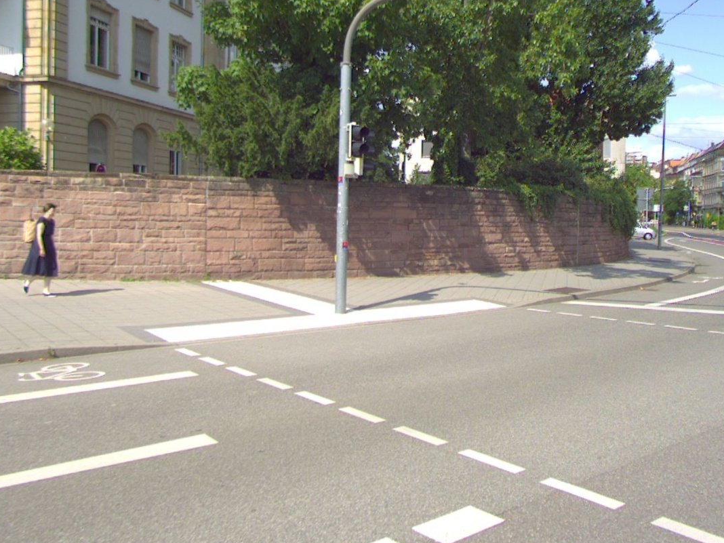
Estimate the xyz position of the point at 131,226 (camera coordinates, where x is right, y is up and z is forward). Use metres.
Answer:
(-5.08, 0.95, 14.92)

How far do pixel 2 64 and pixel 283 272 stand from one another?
1752 cm

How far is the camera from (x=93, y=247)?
14.8 meters

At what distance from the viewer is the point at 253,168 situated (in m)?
15.5

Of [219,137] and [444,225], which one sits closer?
[219,137]

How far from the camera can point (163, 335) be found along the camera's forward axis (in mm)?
9310

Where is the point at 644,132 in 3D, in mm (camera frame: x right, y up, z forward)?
(14586, 6905, 34083)

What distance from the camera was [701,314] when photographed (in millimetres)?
11858

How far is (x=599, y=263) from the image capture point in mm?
23667

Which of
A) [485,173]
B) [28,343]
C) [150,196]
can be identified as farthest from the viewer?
[485,173]

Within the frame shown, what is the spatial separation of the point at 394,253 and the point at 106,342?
9.92 metres

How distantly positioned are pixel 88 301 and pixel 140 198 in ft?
12.5

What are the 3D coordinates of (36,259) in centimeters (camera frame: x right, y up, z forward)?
(-567, 21, 1186)

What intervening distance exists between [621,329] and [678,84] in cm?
2732

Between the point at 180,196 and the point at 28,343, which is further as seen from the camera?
the point at 180,196

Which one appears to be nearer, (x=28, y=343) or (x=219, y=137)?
(x=28, y=343)

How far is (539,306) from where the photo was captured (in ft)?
43.3

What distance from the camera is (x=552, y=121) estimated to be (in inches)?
1297

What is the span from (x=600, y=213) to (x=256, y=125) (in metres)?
14.4

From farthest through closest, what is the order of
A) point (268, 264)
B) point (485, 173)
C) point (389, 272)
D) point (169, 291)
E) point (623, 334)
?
point (485, 173) → point (389, 272) → point (268, 264) → point (169, 291) → point (623, 334)

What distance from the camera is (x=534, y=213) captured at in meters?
20.5

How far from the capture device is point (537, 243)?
20788 mm

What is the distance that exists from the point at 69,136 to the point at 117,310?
18552 mm
